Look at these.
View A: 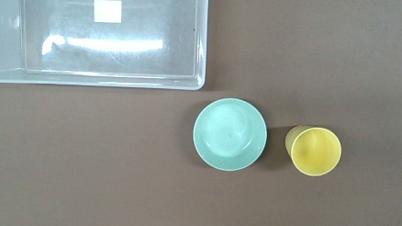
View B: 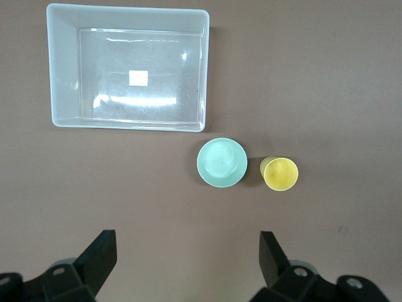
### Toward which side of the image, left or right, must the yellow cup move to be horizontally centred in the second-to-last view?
Left

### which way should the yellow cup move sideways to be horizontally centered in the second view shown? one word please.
Left

